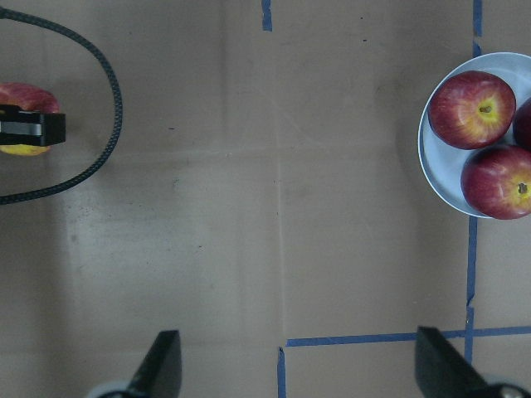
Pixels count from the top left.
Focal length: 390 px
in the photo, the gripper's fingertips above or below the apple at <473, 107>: below
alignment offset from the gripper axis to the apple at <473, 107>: right by 7.3 inches, then up by 4.9 inches
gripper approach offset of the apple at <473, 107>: 8.9 inches
